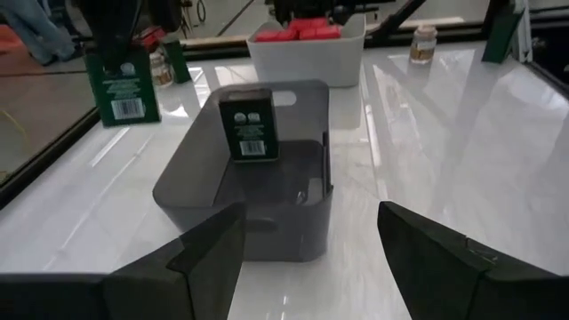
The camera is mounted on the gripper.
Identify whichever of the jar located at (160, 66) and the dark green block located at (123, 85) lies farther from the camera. The jar is the farther one.
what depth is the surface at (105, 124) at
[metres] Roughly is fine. 0.31 metres.
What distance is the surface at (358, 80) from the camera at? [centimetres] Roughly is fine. 49 centimetres or so.
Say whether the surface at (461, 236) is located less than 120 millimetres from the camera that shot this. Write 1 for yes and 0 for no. 1
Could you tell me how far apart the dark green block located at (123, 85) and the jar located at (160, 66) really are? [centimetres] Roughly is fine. approx 28 centimetres
